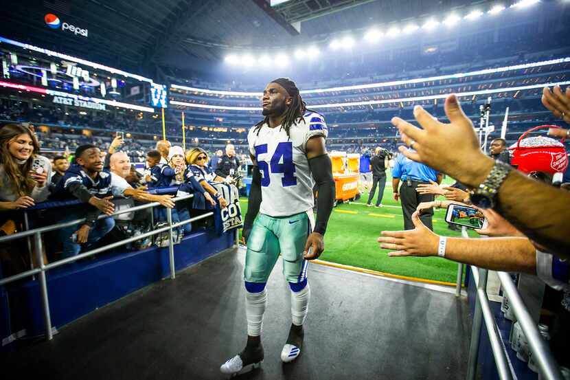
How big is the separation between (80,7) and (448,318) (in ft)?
115

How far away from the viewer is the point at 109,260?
3064 millimetres

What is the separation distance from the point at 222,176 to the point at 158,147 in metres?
3.12

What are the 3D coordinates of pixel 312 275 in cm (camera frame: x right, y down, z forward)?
(41, 129, 374)

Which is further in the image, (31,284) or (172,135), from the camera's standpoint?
(172,135)

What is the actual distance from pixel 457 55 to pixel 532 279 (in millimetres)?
58859

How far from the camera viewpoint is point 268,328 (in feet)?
8.69

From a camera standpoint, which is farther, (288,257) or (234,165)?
(234,165)

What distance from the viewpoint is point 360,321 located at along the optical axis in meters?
2.72

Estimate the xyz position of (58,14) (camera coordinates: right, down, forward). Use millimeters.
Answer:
(-22396, -17332, 24375)

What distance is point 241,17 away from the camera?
2859 cm

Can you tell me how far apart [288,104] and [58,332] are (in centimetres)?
327

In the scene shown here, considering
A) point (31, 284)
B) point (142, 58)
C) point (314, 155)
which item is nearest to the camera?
point (314, 155)

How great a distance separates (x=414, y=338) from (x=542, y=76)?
51.6 meters

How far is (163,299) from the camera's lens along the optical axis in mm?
3172

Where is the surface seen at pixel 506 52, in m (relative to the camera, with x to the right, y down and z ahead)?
(36.34, -22.53, 40.41)

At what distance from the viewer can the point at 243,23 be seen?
99.7 ft

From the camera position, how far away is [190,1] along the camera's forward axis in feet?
78.2

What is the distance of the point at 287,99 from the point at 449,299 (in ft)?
10.2

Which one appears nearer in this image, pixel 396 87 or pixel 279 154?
pixel 279 154

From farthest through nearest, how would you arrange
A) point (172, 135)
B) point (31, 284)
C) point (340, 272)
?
point (172, 135) → point (340, 272) → point (31, 284)

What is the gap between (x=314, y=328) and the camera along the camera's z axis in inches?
102

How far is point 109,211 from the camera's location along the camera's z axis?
2.72 m
